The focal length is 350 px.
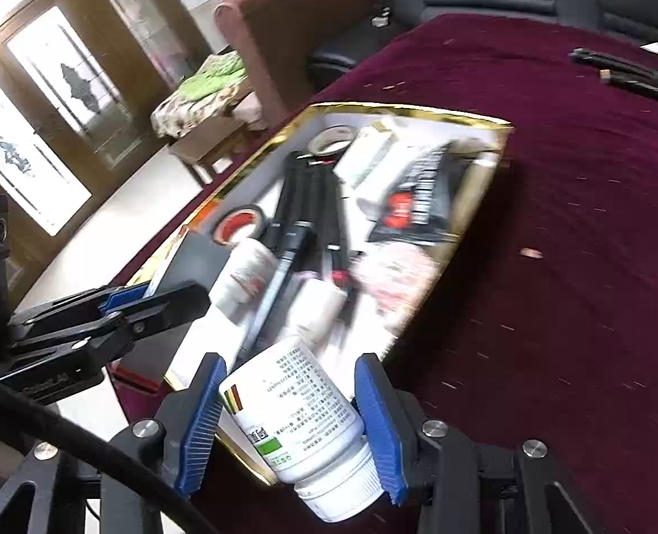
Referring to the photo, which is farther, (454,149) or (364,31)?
(364,31)

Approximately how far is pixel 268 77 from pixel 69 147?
216.0 centimetres

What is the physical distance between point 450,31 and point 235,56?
194.3 centimetres

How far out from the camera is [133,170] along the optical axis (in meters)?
2.719

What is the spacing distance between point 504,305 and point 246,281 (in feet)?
0.618

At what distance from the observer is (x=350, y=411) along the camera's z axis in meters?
0.099

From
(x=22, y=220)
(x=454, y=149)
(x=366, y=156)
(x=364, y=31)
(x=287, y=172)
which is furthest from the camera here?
(x=22, y=220)

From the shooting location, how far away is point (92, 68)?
2068 millimetres

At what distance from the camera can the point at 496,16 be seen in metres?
0.510

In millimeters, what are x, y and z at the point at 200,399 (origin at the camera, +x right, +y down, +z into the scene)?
(-33, 35, 83)

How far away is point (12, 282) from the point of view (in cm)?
214.5

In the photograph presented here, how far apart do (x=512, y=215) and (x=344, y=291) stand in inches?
5.84

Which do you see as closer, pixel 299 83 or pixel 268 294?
pixel 268 294

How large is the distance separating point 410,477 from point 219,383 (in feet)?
0.210

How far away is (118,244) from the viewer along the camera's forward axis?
2054mm

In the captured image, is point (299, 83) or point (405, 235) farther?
point (299, 83)

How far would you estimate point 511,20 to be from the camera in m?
0.485

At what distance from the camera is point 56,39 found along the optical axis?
1.712 meters

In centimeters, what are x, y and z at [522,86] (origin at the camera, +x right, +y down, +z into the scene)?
(25.1, -22.4, 34.8)

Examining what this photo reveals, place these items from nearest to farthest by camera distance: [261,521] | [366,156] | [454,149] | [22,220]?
1. [261,521]
2. [454,149]
3. [366,156]
4. [22,220]

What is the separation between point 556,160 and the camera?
0.265 m

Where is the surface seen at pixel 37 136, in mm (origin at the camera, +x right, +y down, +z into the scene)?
(-2337, -1111, 1956)

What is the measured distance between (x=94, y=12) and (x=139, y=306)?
10.783 feet
